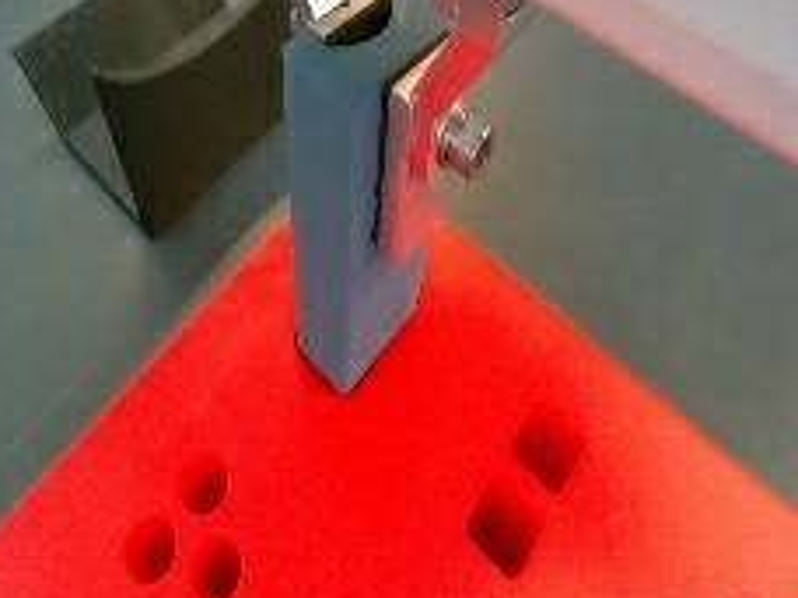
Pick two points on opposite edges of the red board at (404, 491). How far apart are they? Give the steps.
Physical size ~ 21.8 cm
Endpoints: (36, 491), (764, 491)
Apparent size = 764 - 36 = 728 px
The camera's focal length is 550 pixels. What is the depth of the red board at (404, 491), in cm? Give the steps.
Distance = focal length * physical size / apparent size = 550 * 21.8 / 728 = 16.5 cm
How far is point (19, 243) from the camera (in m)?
0.27
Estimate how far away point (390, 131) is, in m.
0.12
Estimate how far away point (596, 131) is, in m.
0.30
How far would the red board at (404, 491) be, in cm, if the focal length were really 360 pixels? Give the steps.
Distance = focal length * physical size / apparent size = 360 * 21.8 / 728 = 10.8 cm
